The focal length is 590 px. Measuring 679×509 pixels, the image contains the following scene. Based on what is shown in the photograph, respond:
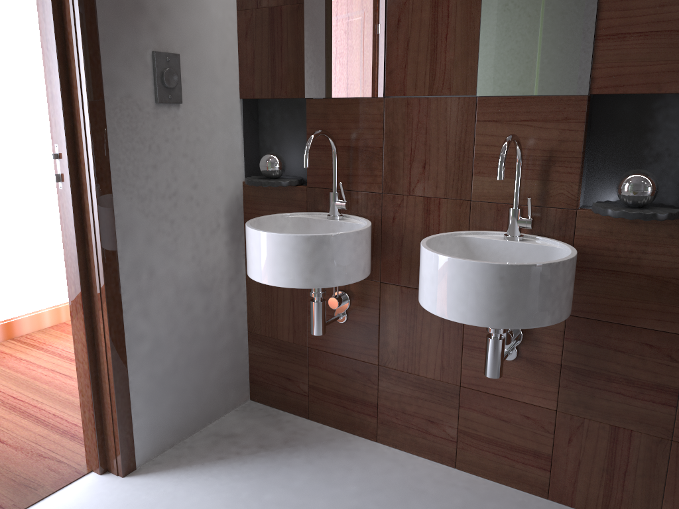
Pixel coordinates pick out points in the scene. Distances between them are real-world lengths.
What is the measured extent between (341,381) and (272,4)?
4.65ft

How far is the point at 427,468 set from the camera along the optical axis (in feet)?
6.82

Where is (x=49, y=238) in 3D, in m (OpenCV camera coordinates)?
(-1.66, -0.09, 3.37)

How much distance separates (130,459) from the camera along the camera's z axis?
2.03m

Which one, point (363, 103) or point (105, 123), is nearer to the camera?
point (105, 123)

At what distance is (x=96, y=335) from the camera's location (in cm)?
193

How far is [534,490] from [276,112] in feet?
5.43

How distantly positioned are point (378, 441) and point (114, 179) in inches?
52.5

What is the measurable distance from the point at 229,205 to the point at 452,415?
3.74 feet

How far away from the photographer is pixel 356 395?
2245 mm

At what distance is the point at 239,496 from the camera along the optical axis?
1.92 m

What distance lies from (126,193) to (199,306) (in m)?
0.55

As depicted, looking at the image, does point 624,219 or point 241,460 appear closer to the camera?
point 624,219

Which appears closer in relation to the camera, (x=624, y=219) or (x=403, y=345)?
(x=624, y=219)

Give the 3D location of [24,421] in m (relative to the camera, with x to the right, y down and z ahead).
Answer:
(-1.27, 0.67, 2.37)

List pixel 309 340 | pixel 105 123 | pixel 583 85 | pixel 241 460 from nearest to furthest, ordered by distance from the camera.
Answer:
pixel 583 85 → pixel 105 123 → pixel 241 460 → pixel 309 340

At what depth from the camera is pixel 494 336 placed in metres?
1.71

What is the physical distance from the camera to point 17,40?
121 inches

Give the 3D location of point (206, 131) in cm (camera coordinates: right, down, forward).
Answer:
(-48, -45, 214)

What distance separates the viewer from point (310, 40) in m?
2.04

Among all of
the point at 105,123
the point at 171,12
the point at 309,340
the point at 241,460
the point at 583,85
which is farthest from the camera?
the point at 309,340

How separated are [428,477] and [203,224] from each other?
1208mm

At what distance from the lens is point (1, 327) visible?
10.4ft
